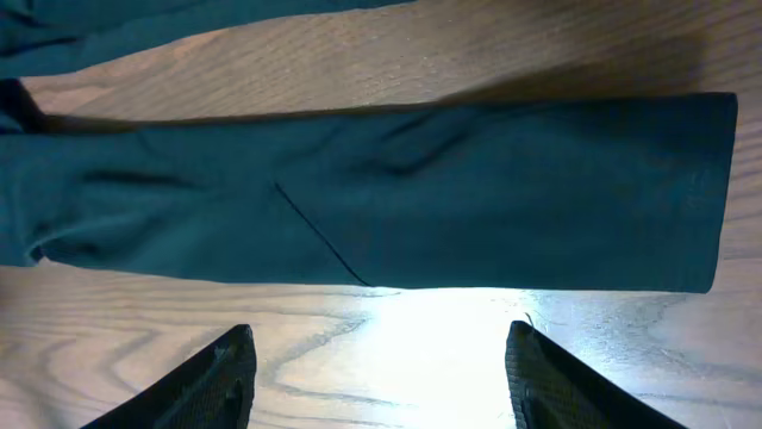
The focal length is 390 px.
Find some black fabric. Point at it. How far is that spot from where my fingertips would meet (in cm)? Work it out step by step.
Where the fingertips would meet: at (376, 354), depth ≈ 9.5 cm
Black fabric: at (551, 196), depth ≈ 15.8 cm
Forward = object depth - fingertip depth = 15.8 - 9.5 = 6.3 cm
Right of the fingertips ≈ 7.2 cm
Down from the fingertips ≈ -4.2 cm
Straight-line distance = sqrt(forward^2 + right^2 + down^2) = sqrt(6.3^2 + 7.2^2 + (-4.2)^2) = 10.4 cm
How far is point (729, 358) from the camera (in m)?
0.168
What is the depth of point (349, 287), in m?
0.231
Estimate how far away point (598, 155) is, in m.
0.145
